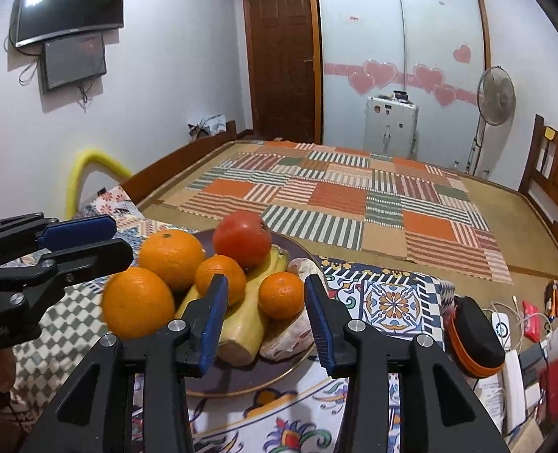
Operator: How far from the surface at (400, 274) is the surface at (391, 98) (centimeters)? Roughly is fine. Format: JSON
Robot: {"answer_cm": 162}
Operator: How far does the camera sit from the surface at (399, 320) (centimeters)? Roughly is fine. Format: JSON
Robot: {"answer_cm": 19}
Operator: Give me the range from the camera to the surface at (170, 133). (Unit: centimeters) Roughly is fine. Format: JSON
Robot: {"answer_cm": 160}
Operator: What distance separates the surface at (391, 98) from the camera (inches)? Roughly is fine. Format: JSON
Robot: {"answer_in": 53}
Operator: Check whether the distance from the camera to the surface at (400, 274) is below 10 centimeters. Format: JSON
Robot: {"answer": false}
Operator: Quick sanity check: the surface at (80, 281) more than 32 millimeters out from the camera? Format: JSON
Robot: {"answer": true}
